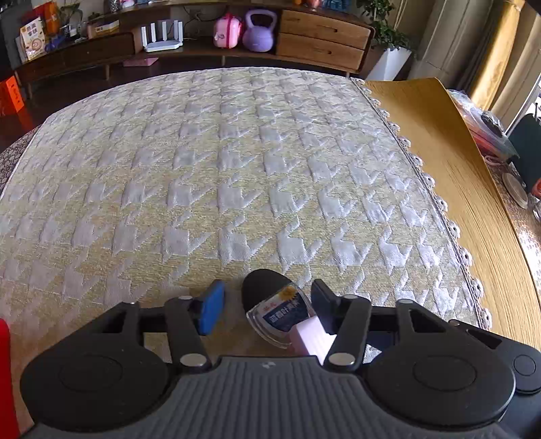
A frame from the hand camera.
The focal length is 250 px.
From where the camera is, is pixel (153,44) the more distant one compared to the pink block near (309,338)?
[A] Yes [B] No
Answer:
A
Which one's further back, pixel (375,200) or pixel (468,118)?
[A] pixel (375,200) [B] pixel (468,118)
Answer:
B
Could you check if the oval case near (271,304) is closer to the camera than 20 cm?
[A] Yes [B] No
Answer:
A
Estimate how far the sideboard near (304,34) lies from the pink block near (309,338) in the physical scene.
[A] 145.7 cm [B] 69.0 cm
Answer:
A
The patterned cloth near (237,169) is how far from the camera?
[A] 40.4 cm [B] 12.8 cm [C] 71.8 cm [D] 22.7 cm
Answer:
D
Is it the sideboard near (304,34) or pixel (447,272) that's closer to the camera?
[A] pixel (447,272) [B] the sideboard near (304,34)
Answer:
A
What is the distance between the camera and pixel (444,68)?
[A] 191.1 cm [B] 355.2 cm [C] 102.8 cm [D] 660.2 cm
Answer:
C
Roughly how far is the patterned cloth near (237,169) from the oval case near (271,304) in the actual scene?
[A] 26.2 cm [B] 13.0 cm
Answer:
B
